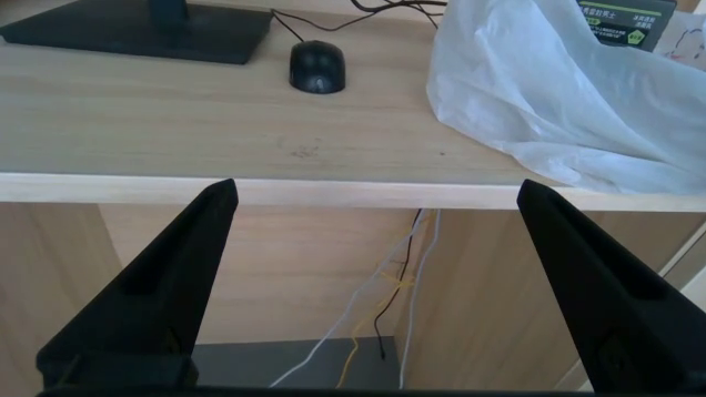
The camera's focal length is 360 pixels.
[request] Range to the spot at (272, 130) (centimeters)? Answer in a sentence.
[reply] The camera sees the spot at (272, 130) at a depth of 25.1 cm.
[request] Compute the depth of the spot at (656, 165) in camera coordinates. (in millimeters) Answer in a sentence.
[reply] The spot at (656, 165) lies at roughly 207 mm from the camera.
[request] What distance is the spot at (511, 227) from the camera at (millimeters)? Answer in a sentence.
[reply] The z-distance from the camera to the spot at (511, 227) is 548 mm.
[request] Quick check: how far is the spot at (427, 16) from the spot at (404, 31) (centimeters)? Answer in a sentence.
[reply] The direct distance between the spot at (427, 16) and the spot at (404, 31) works out to 5.5 cm.
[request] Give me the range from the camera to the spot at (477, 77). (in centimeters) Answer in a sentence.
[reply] Measured from the camera, the spot at (477, 77) is 25.0 cm away.
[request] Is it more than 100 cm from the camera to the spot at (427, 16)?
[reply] No.
